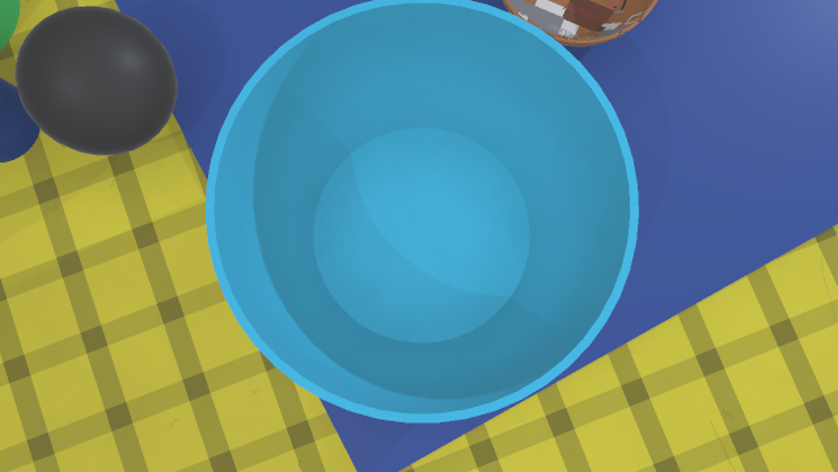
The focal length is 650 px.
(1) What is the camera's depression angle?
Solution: Roughly 83 degrees
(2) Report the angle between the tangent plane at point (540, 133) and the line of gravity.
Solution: Roughly 15 degrees
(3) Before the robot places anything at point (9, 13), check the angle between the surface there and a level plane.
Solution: Roughly 84 degrees
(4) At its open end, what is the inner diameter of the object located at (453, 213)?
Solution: Roughly 5.8 inches
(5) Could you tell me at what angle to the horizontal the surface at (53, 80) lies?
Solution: Roughly 21 degrees
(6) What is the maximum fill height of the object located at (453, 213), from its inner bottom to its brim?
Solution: Roughly 3.7 inches
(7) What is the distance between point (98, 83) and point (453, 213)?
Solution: Roughly 6.6 inches
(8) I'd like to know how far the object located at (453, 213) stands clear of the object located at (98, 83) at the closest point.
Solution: Roughly 2.3 inches
